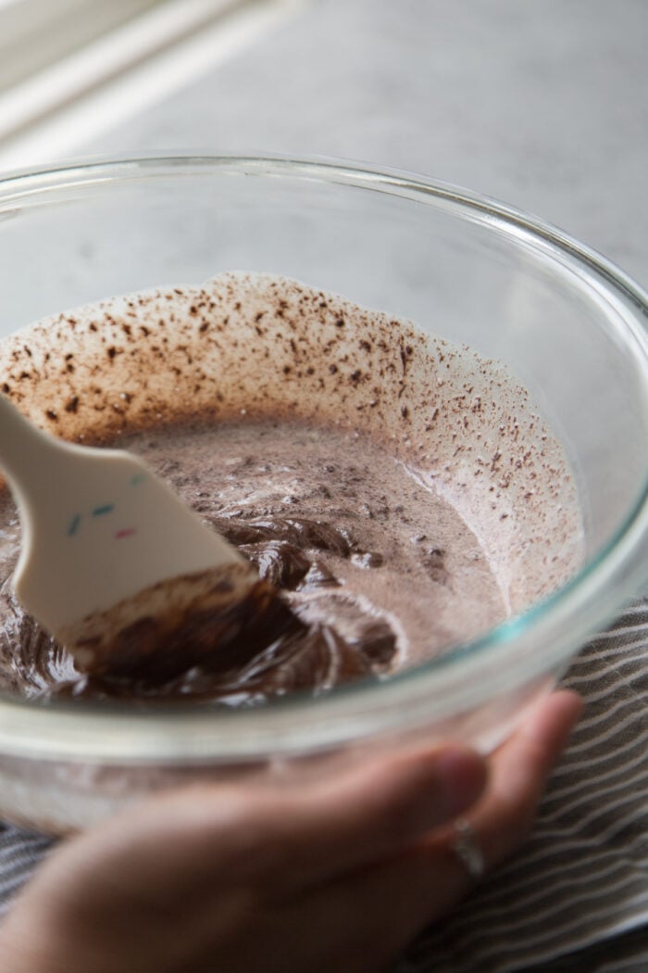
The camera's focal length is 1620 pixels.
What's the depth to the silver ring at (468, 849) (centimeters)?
Roughly 42.3 cm.
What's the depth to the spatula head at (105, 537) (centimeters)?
Roughly 47.4 cm.
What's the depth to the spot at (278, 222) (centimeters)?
Roughly 61.4 cm.
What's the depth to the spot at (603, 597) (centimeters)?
Roughly 41.8 cm.
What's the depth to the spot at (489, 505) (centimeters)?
Roughly 56.3 cm.
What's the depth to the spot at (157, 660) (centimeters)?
Roughly 47.6 cm.
